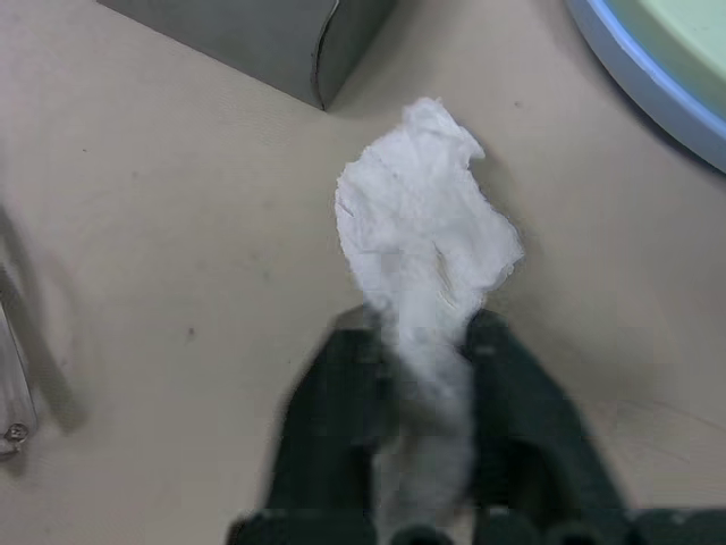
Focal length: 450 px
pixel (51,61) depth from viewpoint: 13 cm
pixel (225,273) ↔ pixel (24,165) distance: 7 cm
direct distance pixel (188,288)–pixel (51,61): 8 cm
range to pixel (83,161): 12 cm
